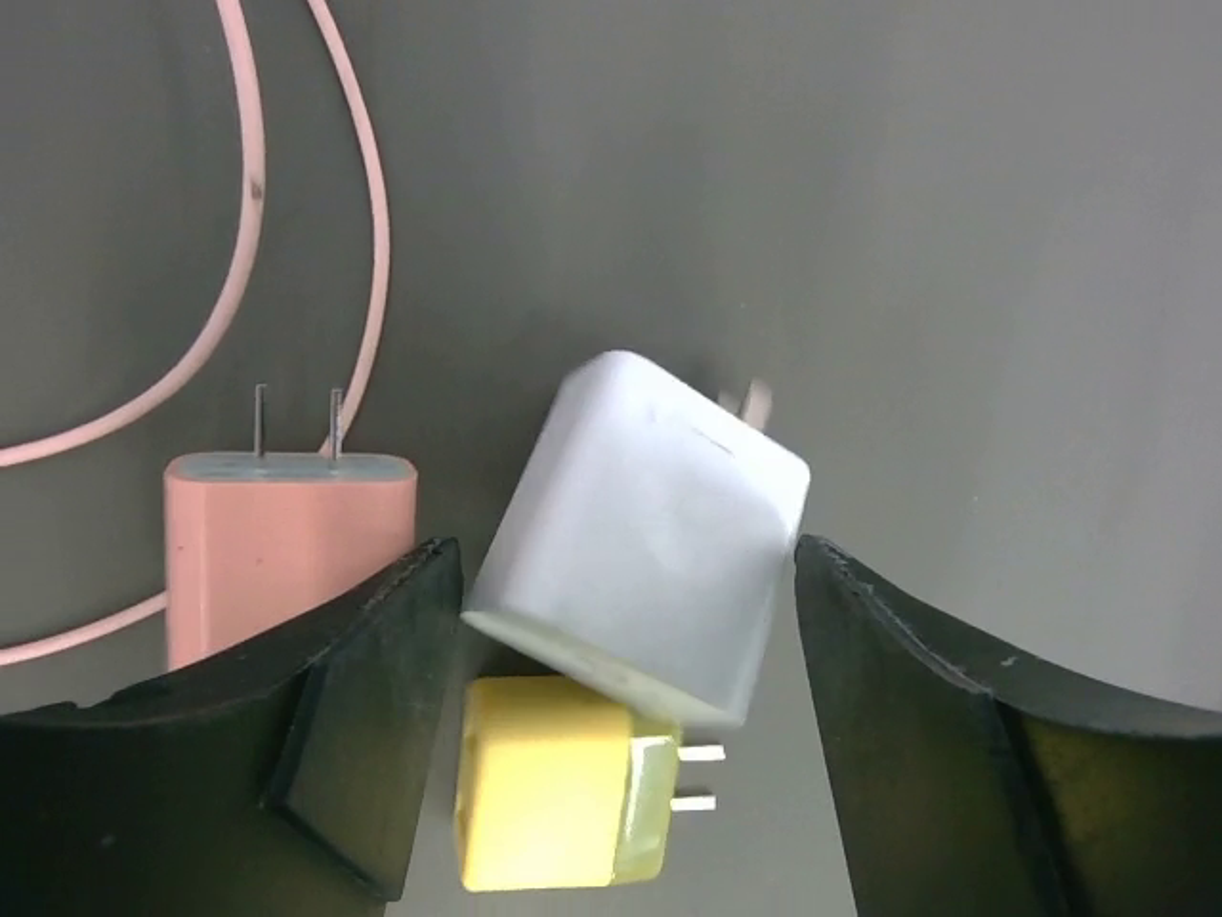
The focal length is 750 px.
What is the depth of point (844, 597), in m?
0.115
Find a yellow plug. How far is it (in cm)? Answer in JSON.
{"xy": [554, 812], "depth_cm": 14.6}
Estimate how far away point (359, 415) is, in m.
0.155
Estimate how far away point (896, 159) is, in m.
0.187
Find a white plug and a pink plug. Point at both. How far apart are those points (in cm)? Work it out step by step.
White plug: pixel (640, 554), depth: about 13.2 cm
Pink plug: pixel (287, 545), depth: about 12.3 cm
Difference across the image: about 5.9 cm
Depth difference = 13.2 - 12.3 = 0.9 cm
Distance = sqrt(difference across the image^2 + depth difference^2) = sqrt(5.9^2 + 0.9^2) = 6.0 cm
